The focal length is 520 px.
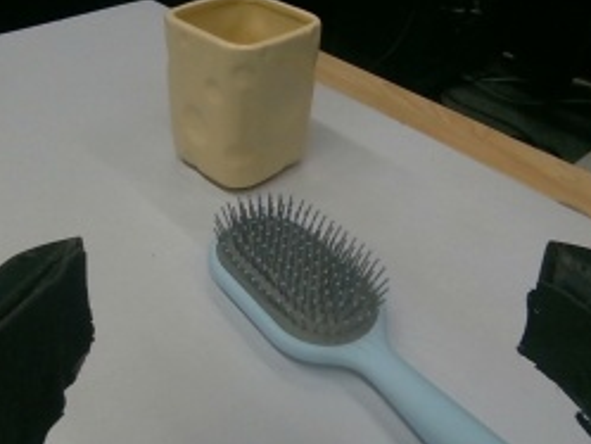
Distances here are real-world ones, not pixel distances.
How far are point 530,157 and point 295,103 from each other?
253 mm

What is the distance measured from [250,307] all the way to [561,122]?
187.5cm

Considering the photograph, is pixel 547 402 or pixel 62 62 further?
pixel 62 62

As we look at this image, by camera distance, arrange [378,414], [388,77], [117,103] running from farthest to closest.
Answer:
[388,77]
[117,103]
[378,414]

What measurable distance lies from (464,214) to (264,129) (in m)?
0.158

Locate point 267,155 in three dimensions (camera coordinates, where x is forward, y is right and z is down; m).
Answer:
(0.365, -0.021, -0.047)

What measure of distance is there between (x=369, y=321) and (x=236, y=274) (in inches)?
3.01

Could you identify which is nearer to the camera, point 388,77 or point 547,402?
point 547,402

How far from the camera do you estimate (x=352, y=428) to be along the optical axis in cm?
24.8

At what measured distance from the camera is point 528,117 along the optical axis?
186.6 centimetres

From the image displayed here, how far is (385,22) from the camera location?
63.13 inches

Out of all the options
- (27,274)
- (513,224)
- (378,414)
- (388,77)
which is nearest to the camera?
(27,274)

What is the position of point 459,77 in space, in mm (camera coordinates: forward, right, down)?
(2005, 611, -543)

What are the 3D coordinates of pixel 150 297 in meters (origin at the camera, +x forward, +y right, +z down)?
(0.295, -0.085, 0.044)

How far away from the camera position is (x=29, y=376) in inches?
2.61

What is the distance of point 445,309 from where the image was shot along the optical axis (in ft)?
1.024

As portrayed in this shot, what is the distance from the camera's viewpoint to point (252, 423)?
24.4cm

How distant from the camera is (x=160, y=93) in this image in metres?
0.479

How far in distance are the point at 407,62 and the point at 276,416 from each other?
1.600 metres

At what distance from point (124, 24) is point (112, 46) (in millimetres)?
61

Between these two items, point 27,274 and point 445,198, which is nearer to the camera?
point 27,274

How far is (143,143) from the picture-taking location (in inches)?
16.28

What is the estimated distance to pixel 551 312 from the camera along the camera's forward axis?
86 millimetres
